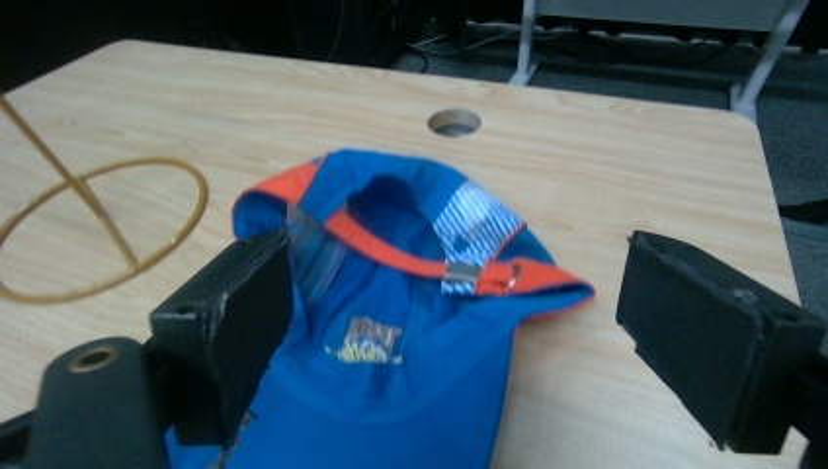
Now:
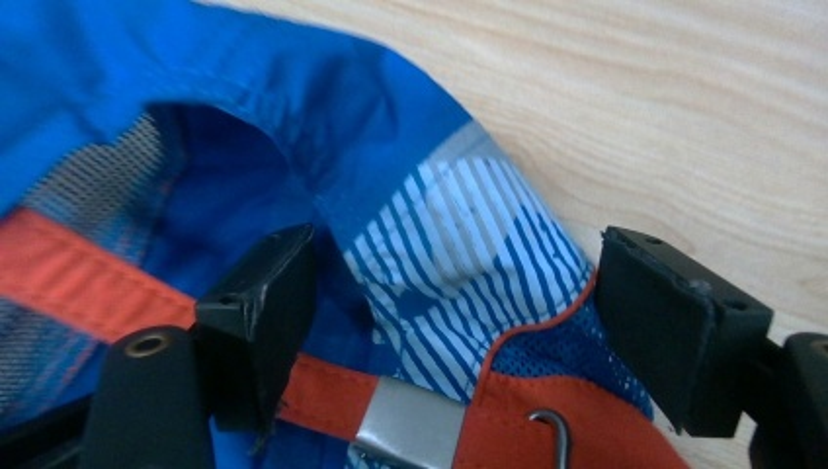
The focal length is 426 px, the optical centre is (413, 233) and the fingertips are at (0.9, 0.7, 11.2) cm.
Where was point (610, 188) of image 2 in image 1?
[535, 211]
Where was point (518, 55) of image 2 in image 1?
[490, 168]
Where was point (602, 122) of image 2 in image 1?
[529, 189]
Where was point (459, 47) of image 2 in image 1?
[465, 168]
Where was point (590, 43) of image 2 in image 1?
[521, 162]
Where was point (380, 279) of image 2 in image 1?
[446, 234]
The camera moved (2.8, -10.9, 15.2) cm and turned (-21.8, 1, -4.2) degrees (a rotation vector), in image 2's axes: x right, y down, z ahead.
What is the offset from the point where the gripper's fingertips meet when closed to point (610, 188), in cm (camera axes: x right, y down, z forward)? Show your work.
Match in image 1: (535, 211)
Lens distortion: small
Corrected for the turn = (535, 211) rotated by (21.8, -1, 4.2) degrees = (546, 47)
Parallax in y = 47 - 188 = -141 px
Pixels from centre = 47 - 233 = -186 px
Depth = (focal length * move down - pixels from centre * move ahead) / parallax = (426 * (-10.9) - (-186) * 15.2) / (-141) = (-4643.4 - (-2827.2)) / (-141) = -1816.2 / (-141) = 12.9 cm
Right of the camera = (x - centre x) * depth / focal length = (610 - 413) * 12.9 / 426 = 6.0 cm
Down from the camera = (y - centre y) * depth / focal length = (188 - 233) * 12.9 / 426 = -1.4 cm
Offset = (right, down, depth) - fingertips = (6.0, -1.4, 12.9) - (0.9, 0.7, 11.2) = (5.1, -2.1, 1.7) cm
Would the fingertips close on that exact spot? no
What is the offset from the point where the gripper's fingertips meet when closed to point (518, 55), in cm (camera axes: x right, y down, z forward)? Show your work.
Match in image 1: (490, 168)
Lens distortion: small
Corrected for the turn = (490, 168) rotated by (21.8, -1, 4.2) degrees = (504, -10)
Parallax in y = -10 - 55 = -65 px
Pixels from centre = -10 - 233 = -243 px
Depth = (focal length * move down - pixels from centre * move ahead) / parallax = (426 * (-10.9) - (-243) * 15.2) / (-65) = (-4643.4 - (-3693.6)) / (-65) = -949.8 / (-65) = 14.6 cm
Right of the camera = (x - centre x) * depth / focal length = (518 - 413) * 14.6 / 426 = 3.6 cm
Down from the camera = (y - centre y) * depth / focal length = (55 - 233) * 14.6 / 426 = -6.1 cm
Offset = (right, down, depth) - fingertips = (3.6, -6.1, 14.6) - (0.9, 0.7, 11.2) = (2.7, -6.8, 3.4) cm
Would the fingertips close on that exact spot? no
